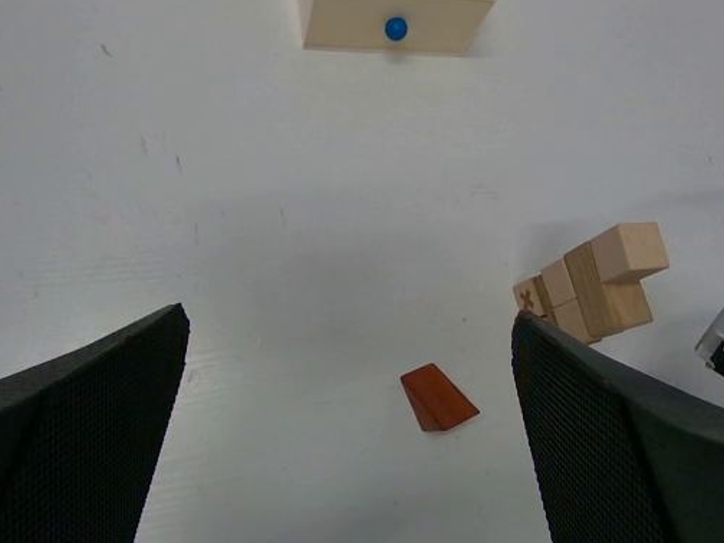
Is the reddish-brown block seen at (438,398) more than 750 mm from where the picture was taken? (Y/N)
N
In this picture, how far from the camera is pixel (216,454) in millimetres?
373
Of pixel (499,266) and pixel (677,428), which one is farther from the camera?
pixel (499,266)
